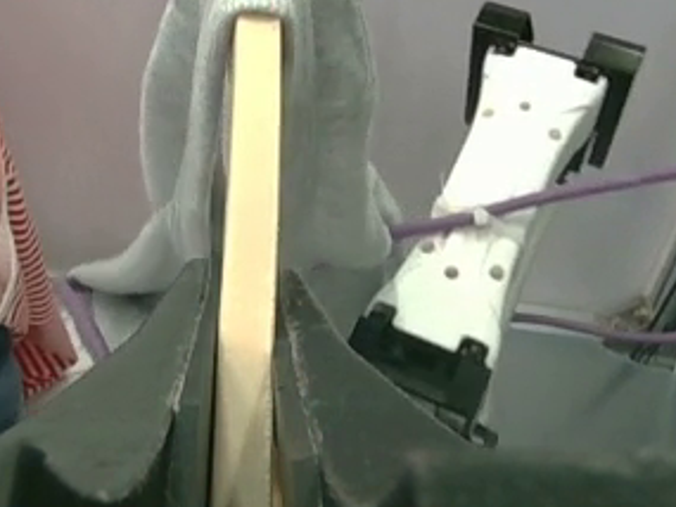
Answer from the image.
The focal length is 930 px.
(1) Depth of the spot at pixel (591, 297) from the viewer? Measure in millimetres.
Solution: 969 mm
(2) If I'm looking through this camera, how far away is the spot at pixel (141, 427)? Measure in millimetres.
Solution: 83 mm
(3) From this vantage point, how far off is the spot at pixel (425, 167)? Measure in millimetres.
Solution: 868 mm
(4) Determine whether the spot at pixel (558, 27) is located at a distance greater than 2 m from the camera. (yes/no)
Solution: no
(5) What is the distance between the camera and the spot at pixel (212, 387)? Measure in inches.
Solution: 4.3 in
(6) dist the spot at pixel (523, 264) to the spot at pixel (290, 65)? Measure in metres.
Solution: 0.344 m
